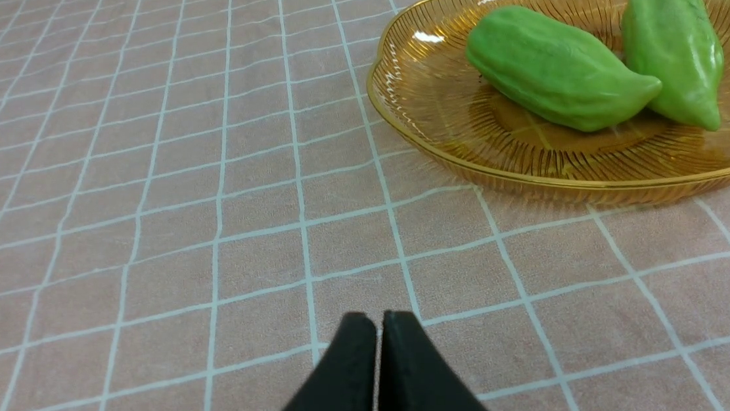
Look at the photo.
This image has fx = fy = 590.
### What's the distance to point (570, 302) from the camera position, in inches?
about 10.1 inches

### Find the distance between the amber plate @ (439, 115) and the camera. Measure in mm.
about 370 millimetres

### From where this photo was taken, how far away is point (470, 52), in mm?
about 367 millimetres

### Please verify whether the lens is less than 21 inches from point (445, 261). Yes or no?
yes

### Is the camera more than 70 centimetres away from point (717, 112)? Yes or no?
no

